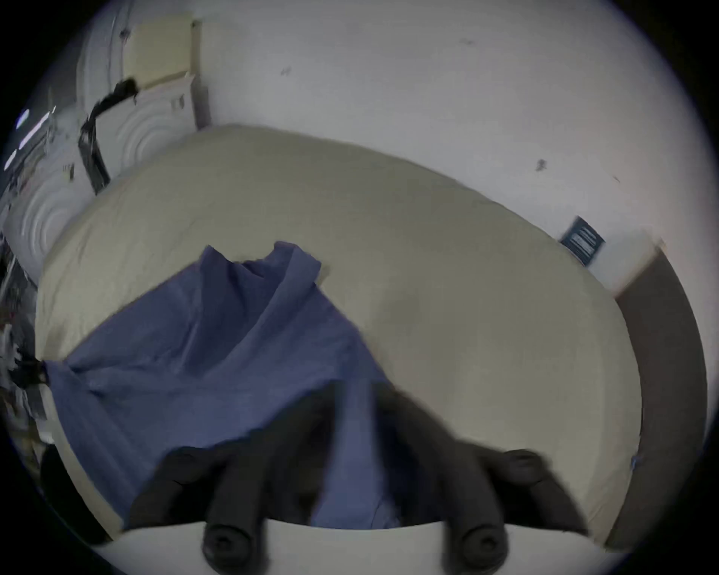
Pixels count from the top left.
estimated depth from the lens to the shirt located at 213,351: 18.0 cm.
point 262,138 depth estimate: 58.2 cm.
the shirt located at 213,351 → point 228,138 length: 82.1 cm.
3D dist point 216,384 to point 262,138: 77.2 cm.
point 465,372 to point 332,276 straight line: 19.6 cm.
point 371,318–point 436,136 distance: 63.8 cm.
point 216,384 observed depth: 16.5 cm.
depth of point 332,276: 26.2 cm.
